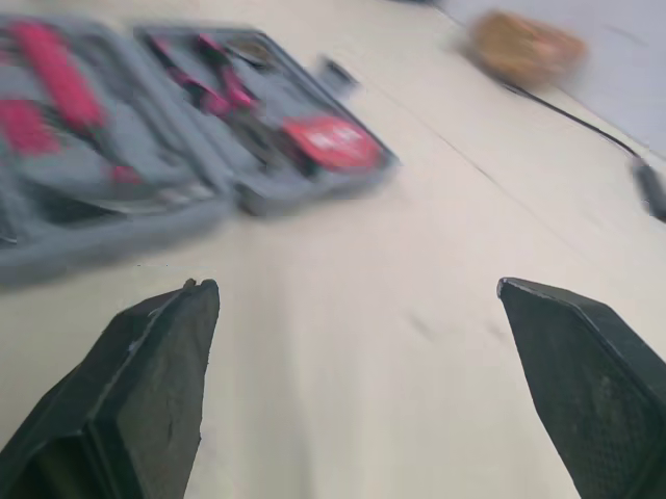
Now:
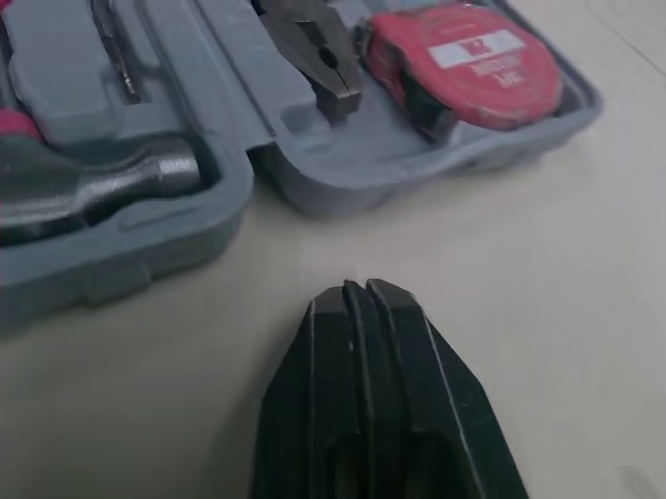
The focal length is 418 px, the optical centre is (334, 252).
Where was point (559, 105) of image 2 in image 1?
[379, 164]
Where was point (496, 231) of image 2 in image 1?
[353, 224]
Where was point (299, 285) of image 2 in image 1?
[257, 245]
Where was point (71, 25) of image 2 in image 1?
[140, 133]
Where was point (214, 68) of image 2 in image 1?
[209, 150]
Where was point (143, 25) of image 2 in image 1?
[171, 132]
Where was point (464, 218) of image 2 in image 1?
[336, 219]
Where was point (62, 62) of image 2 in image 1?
[141, 150]
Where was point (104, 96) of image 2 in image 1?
[162, 164]
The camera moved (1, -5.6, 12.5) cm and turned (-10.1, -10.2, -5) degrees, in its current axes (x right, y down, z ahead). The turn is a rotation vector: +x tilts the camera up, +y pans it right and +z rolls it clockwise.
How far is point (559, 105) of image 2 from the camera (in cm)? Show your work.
Same point in image 1: (379, 164)
Lens distortion: small
Without the rotation = (379, 164) rotated by (10.1, 10.2, 5) degrees = (473, 86)
Shift in x = 473 - 559 = -86 px
Pixels from centre = 473 - 334 = 139 px
Depth = (focal length * move right - pixels from centre * move ahead) / shift = (418 * 1 - 139 * 12.5) / (-86) = (418 - 1737.5) / (-86) = -1319.5 / (-86) = 15.3 cm
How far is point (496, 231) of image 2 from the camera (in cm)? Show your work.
Same point in image 1: (353, 224)
Lens distortion: small
Without the rotation = (353, 224) rotated by (10.1, 10.2, 5) degrees = (437, 152)
Shift in y = 152 - 231 = -79 px
Pixels from centre = 152 - 252 = -100 px
Depth = (focal length * move down - pixels from centre * move ahead) / shift = (418 * (-5.6) - (-100) * 12.5) / (-79) = (-2340.8 - (-1250)) / (-79) = -1090.8 / (-79) = 13.8 cm
